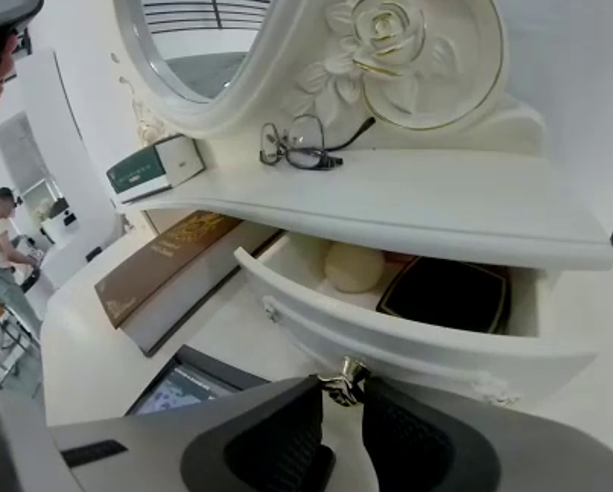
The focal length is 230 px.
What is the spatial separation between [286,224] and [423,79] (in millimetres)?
158

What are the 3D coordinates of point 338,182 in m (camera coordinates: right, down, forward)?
(0.022, -0.046, 0.159)

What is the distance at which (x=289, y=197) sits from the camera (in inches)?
6.28

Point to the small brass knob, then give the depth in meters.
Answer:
[343,384], 0.093 meters

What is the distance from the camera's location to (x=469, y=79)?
0.127m

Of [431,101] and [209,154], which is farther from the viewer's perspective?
[209,154]

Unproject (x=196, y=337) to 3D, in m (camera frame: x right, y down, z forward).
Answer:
(-0.111, 0.088, 0.213)

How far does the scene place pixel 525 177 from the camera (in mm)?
101

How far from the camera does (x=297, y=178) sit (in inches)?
7.53

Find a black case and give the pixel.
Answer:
(451,296)

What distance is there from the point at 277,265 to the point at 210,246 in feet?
0.433

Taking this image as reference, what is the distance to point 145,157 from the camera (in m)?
0.345

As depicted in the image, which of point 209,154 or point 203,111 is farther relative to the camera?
point 209,154

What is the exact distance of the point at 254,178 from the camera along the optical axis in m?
0.231

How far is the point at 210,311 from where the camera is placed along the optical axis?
23.7 centimetres

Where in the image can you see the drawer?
(411, 335)

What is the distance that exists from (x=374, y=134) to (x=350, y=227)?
0.147 m

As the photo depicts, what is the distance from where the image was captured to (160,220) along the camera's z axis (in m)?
0.420

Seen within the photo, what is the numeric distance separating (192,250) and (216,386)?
0.152 m

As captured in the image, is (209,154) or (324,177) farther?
(209,154)
